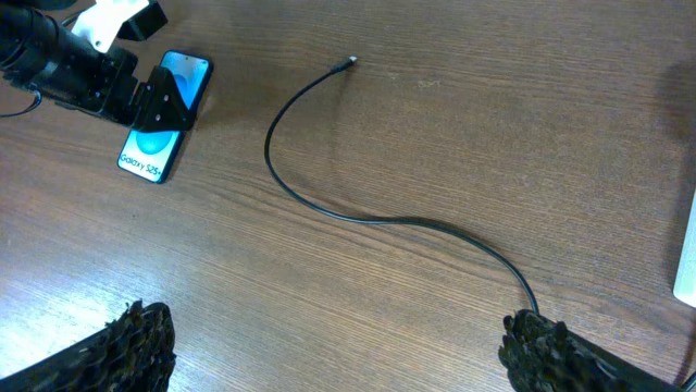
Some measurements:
Guess how far the phone @ 150,148 is from the lens.
A: 75.5 centimetres
B: 12.5 centimetres
C: 41.5 centimetres
D: 22.8 centimetres

C

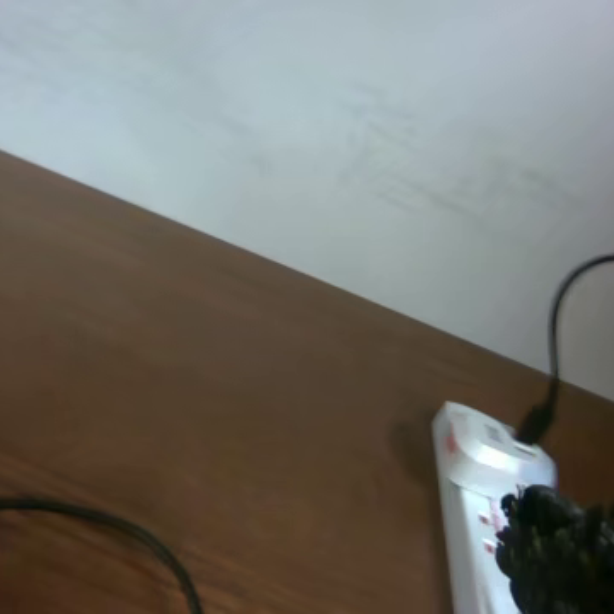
Guess how far the white adapter @ 488,466 is from the lens.
A: 22.0 centimetres
B: 35.2 centimetres

B

